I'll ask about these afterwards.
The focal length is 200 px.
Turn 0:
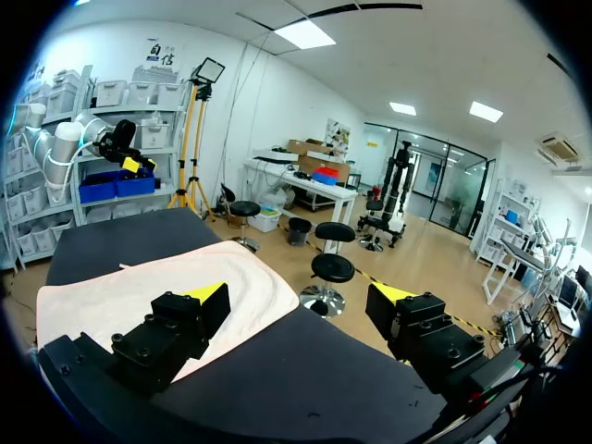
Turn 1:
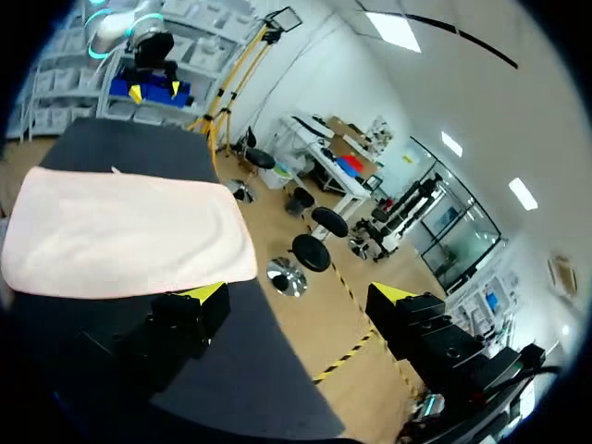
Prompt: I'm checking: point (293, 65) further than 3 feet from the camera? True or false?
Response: True

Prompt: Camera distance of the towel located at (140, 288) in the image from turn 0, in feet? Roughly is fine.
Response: 1

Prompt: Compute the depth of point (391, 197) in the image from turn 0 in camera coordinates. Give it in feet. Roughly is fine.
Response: 8

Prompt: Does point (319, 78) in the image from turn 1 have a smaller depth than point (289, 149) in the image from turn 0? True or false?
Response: True

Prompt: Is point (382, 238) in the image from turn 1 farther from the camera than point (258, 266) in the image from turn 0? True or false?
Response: True

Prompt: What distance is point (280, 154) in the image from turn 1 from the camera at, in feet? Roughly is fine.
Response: 9

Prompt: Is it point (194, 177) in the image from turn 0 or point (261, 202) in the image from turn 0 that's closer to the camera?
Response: point (194, 177) in the image from turn 0

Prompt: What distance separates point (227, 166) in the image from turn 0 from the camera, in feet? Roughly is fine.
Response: 8

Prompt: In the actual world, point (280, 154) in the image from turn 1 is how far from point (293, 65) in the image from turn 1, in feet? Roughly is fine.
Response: 4

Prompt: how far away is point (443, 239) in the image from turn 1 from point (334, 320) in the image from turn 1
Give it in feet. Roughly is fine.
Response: 12

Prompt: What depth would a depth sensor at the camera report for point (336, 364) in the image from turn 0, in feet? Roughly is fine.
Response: 1

